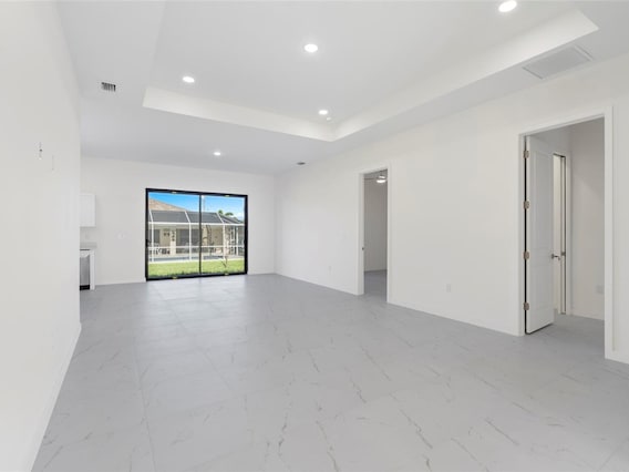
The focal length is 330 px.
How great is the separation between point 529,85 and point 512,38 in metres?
0.72

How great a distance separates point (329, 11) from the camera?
9.50 ft

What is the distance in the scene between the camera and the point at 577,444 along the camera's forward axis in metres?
1.86

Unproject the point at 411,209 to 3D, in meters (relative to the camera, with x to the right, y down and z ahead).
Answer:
(1.55, -0.41, 5.21)

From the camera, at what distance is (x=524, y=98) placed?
3.75 meters

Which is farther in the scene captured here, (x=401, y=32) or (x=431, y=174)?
(x=431, y=174)

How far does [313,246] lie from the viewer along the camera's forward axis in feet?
26.0

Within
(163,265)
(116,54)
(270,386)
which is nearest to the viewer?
(270,386)

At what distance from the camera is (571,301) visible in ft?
15.6

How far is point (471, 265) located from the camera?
4.33 metres

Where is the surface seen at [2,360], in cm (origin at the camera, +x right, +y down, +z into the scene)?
(-128, 51, 141)

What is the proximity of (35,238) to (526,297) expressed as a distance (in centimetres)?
465

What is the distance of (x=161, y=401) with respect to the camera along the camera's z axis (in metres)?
2.42

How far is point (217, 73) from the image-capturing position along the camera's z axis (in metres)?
4.08

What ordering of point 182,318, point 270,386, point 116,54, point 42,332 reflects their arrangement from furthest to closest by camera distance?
point 182,318
point 116,54
point 270,386
point 42,332

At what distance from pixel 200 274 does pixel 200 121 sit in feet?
16.8

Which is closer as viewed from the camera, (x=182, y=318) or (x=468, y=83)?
(x=468, y=83)

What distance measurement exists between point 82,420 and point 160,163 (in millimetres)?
7097

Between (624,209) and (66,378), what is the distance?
517 cm

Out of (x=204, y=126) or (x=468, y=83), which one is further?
(x=204, y=126)

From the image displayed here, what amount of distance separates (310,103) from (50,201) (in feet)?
11.8

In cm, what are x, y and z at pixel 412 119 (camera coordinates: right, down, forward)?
(143, -169, 474)

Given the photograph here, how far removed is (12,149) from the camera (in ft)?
5.10
